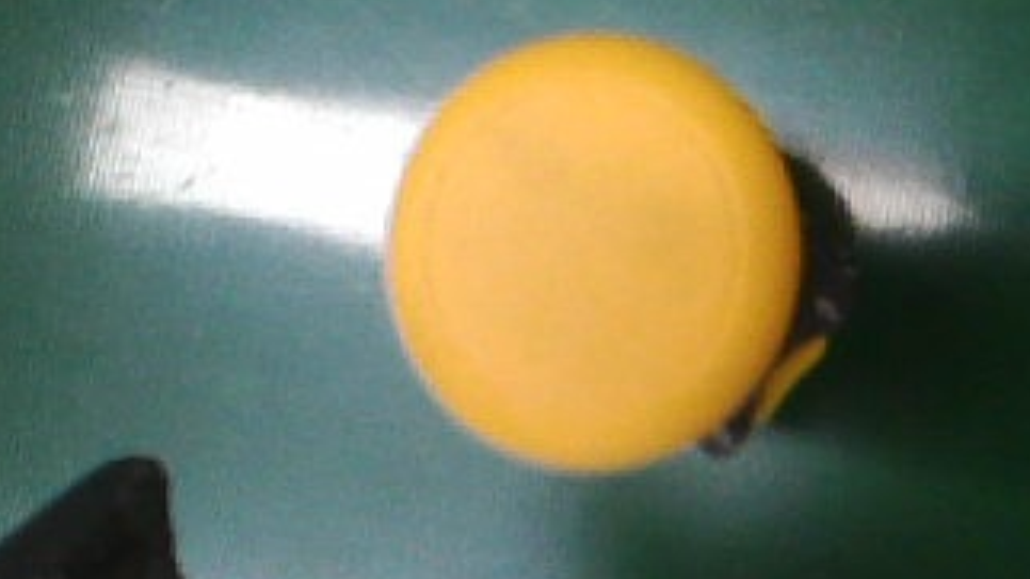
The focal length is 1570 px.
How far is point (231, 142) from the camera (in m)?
0.222
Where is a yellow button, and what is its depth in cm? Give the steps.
Location: (593, 257)
Opposite edges: (594, 36), (594, 468)
Size in pixels = 468 - 36 = 432 px
Actual size ≈ 3.5 cm
Distance = focal length * actual size / size in pixels = 1570 * 3.5 / 432 = 12.7 cm
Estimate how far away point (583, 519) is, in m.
0.210
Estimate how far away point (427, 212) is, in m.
0.128
